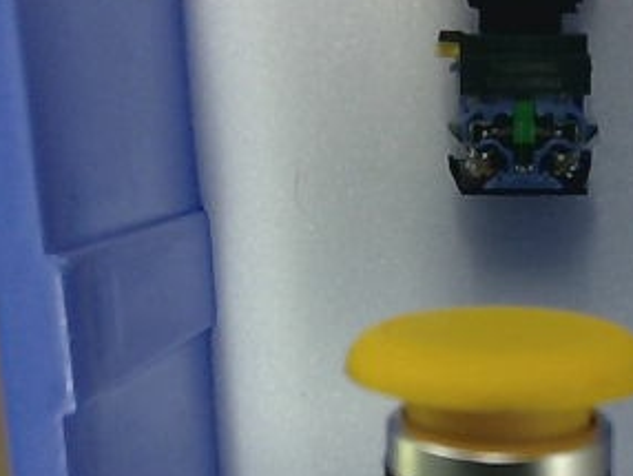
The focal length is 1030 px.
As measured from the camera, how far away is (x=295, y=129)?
0.29m

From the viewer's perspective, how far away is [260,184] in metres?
0.29

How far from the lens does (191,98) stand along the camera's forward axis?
290mm

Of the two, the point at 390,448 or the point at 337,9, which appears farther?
the point at 337,9

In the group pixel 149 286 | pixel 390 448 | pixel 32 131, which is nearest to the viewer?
pixel 390 448

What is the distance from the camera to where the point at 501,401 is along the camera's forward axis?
122mm

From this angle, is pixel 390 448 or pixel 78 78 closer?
pixel 390 448

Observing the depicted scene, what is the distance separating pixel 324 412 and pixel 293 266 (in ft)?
0.14

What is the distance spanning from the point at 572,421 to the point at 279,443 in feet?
0.59

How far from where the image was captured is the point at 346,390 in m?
0.29

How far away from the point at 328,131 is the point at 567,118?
6.9 centimetres

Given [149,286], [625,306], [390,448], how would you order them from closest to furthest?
[390,448], [149,286], [625,306]

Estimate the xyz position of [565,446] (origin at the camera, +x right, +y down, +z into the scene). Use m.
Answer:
(0.030, 0.025, 0.122)

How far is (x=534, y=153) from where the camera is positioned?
25.3 cm

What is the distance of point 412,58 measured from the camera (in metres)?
0.28

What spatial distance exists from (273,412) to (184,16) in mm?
113

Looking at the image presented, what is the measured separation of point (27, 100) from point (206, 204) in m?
0.11

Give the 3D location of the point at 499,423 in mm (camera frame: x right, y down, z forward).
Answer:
(22, 23, 123)

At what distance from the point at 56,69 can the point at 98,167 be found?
0.03 metres

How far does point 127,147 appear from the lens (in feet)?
0.78

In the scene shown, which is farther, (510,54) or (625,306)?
(625,306)

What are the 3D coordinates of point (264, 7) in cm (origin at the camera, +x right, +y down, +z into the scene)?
(-1.4, -6.3, 28.5)

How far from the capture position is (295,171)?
0.29 meters
